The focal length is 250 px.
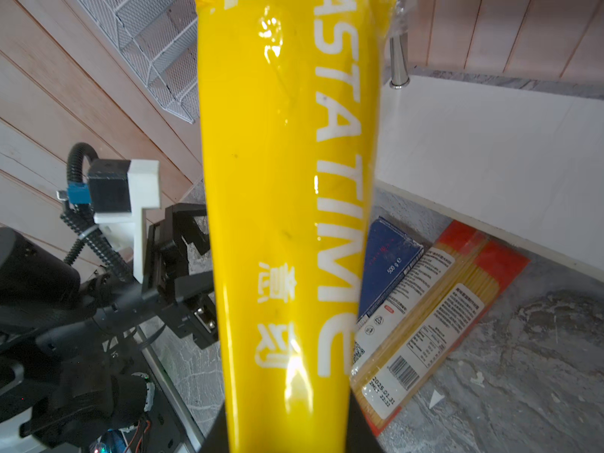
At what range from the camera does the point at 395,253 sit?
0.336 m

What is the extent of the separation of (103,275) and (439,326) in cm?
34.7

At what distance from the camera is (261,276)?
0.055 m

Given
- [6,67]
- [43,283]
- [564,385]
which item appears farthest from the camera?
[6,67]

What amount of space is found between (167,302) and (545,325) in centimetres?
38.4

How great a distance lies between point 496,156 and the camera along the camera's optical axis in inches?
12.87

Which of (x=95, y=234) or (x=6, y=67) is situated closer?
(x=95, y=234)

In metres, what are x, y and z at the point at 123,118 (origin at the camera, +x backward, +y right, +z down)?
(-0.477, -0.360, -0.204)

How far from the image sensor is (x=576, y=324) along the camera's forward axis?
0.288m

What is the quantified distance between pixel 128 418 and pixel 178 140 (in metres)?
0.508

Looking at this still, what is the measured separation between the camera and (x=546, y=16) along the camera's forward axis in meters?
0.407

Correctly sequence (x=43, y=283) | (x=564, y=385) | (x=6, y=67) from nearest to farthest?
(x=43, y=283)
(x=564, y=385)
(x=6, y=67)

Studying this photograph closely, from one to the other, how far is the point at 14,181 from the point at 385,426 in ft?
2.034

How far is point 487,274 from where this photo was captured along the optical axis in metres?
0.307

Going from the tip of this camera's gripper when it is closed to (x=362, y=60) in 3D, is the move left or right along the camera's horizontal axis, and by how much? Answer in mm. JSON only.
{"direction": "right", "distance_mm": 22}

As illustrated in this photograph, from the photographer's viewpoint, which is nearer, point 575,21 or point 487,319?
point 487,319

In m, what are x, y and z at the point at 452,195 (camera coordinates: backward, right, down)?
(-0.320, 0.180, -0.035)

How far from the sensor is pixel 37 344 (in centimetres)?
19.3

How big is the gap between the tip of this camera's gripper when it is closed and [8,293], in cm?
19.9

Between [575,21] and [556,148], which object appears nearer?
[556,148]

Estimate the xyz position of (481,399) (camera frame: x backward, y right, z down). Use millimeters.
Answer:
(-280, 184, 168)

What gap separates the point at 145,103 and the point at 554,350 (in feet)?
2.353

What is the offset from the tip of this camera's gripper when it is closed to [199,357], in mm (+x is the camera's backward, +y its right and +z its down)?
(-292, -153, 142)

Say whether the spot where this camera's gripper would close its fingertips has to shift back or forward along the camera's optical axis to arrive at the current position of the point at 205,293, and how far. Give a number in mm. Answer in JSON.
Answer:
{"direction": "forward", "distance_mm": 99}

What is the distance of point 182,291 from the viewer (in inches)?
7.20

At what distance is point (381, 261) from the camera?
33.4cm

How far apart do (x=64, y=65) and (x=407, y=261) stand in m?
0.604
